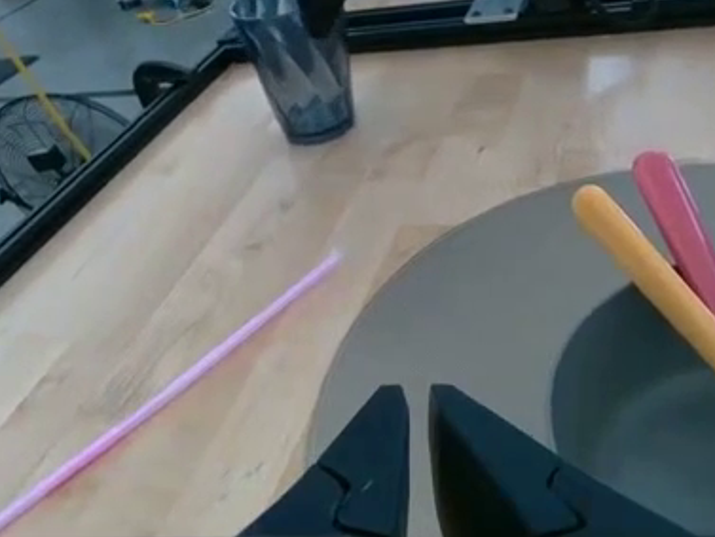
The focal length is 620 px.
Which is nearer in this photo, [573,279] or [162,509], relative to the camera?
[162,509]

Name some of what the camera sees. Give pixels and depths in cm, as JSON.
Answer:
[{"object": "pink-handled utensil", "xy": [685, 228], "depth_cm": 24.4}, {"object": "yellow-handled utensil", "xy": [670, 287], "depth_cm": 23.5}]

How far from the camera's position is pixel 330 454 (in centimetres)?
7.6

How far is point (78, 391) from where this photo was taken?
1.197ft

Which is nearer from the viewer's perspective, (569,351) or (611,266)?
(569,351)

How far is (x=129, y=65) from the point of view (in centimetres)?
353.8

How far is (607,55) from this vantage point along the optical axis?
0.530 m

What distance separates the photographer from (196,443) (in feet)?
1.031

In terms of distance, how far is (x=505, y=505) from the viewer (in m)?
0.065

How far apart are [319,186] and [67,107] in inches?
57.81

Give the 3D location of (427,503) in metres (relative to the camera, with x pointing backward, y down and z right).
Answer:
(-0.259, 0.101, 0.030)

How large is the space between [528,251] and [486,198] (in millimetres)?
64

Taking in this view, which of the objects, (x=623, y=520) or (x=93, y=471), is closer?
(x=623, y=520)

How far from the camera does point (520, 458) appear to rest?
2.93 inches

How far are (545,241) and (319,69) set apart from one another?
0.228m

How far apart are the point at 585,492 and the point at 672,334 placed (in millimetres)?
217

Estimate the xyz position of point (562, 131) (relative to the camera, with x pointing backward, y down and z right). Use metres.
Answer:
(-0.459, -0.100, 0.151)

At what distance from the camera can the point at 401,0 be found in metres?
0.720
